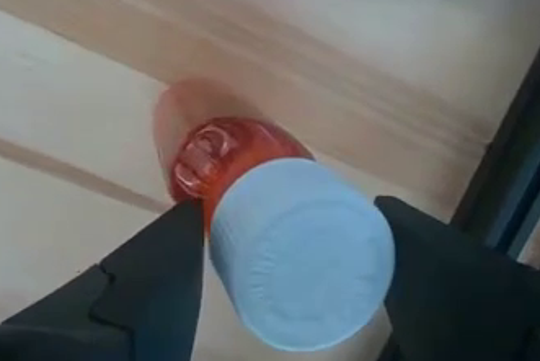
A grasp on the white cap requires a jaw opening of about 33 mm.
